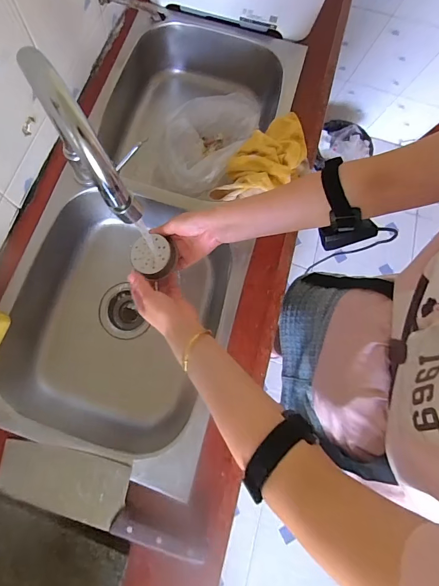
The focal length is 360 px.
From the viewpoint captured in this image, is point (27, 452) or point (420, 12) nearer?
point (27, 452)

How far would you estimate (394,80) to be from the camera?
117.7cm

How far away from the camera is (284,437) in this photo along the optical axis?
0.378 metres

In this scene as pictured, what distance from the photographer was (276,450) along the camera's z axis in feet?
1.211

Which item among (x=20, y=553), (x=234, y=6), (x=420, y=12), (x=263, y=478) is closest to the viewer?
(x=263, y=478)

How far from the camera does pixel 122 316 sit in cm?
77.0

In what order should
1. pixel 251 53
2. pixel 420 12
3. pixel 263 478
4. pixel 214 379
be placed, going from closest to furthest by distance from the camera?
pixel 263 478 → pixel 214 379 → pixel 251 53 → pixel 420 12

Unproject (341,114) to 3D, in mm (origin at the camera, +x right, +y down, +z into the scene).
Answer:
(488, -733, 1359)

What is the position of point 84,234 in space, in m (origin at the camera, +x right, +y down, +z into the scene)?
(-0.283, -0.129, 0.704)

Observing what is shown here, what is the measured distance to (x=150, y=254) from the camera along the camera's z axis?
523 millimetres

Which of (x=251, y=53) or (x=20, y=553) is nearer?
(x=20, y=553)

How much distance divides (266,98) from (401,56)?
26.95 inches

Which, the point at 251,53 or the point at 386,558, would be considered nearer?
the point at 386,558

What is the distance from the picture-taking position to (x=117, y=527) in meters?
0.532

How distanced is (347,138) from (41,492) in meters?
1.336

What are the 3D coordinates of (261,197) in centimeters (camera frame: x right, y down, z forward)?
(5.5, -13.5, 47.3)

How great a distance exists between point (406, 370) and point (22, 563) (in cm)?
51.4

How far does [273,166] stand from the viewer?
22.68 inches

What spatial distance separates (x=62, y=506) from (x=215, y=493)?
0.205m

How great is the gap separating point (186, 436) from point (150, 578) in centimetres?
16.0

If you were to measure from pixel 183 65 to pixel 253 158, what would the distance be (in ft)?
1.157

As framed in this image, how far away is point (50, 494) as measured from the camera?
527 millimetres

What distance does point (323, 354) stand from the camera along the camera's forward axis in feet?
1.691
